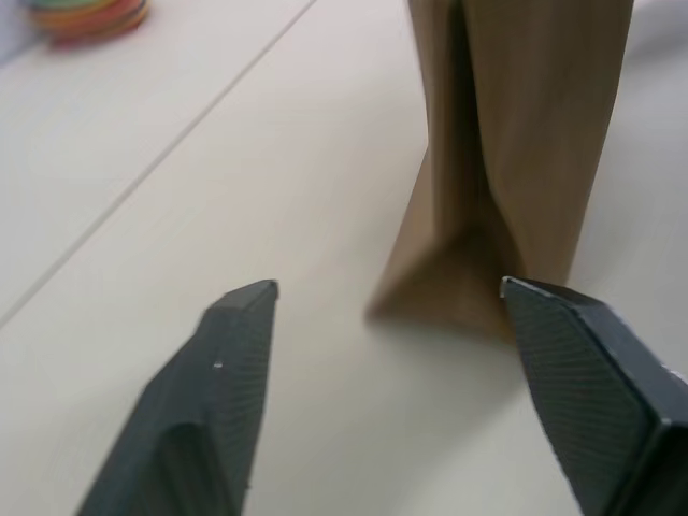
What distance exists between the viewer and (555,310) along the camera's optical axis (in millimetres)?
78

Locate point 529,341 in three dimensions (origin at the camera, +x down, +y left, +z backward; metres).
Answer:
(0.017, -0.039, -0.090)

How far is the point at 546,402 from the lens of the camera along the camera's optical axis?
0.263 feet

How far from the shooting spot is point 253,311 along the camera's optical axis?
0.08 m

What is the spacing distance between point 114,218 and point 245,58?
0.684ft

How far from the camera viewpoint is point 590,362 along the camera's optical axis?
0.219 ft

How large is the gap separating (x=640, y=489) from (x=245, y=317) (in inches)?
2.62

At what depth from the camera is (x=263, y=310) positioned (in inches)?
3.54

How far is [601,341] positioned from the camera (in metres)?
0.07

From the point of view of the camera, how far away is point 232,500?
67mm

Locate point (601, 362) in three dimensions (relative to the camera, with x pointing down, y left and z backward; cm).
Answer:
(1.6, -3.9, -6.5)

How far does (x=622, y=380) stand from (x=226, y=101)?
36.9cm

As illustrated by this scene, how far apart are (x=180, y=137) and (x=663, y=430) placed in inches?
14.18

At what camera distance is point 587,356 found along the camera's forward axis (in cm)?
6.7

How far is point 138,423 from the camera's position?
6.0 centimetres

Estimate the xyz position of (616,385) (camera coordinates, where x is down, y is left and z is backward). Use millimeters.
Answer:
(18, -40, -61)
